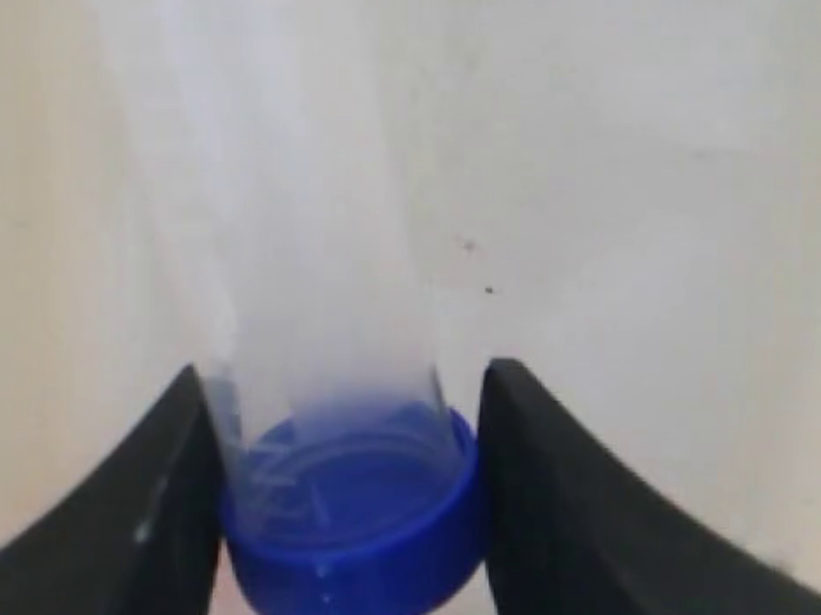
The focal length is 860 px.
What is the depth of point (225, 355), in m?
0.158
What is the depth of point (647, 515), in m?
0.080
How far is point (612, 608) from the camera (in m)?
0.066
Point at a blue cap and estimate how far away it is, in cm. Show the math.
Pixel: (341, 584)
Opposite edges: (236, 572), (483, 502)
Span in the image = √((483 - 236)² + (572 - 502)²) = 257 px
Real span ≈ 2.8 cm
Depth = focal length × real span / span in the image = 860 × 2.8 / 257 = 9.4 cm
